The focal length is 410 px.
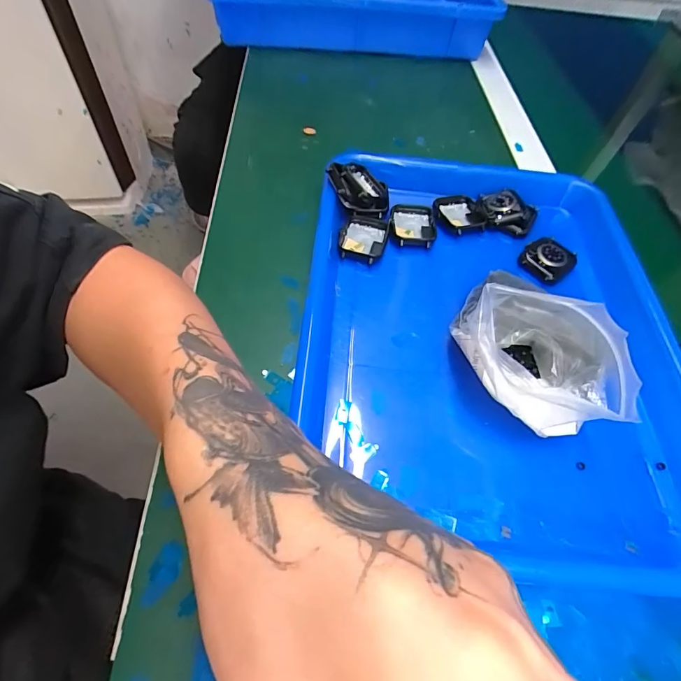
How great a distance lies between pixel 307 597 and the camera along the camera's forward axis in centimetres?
9.7

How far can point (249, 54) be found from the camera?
0.567m

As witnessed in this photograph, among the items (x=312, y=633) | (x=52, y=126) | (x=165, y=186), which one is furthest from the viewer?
(x=165, y=186)

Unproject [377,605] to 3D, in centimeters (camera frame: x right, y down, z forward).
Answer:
(0.8, 6.0, 9.3)

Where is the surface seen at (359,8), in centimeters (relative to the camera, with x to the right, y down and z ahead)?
(2.2, -40.1, 49.7)

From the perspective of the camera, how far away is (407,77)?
1.898ft

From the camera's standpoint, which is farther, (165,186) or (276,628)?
(165,186)

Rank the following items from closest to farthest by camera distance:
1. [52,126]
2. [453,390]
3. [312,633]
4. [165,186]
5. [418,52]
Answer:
[312,633]
[453,390]
[418,52]
[52,126]
[165,186]

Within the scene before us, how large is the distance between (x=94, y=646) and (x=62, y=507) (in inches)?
4.37

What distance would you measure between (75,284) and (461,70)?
1.833 feet

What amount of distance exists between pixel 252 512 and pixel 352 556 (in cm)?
2.9

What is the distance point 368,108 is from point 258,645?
1.686 feet

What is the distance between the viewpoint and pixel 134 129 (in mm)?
1414

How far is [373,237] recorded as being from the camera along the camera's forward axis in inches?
13.47

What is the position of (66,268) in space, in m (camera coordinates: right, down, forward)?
(-0.154, -0.040, 0.230)

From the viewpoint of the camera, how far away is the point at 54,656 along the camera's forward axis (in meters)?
0.270

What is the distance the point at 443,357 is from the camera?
0.283 metres

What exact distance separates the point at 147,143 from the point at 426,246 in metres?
1.540

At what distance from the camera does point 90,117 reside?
114.3 cm

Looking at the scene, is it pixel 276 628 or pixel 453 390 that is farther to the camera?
pixel 453 390

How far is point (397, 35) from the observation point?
535 mm

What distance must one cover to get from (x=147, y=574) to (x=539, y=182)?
414mm

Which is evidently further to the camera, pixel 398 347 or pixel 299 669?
pixel 398 347
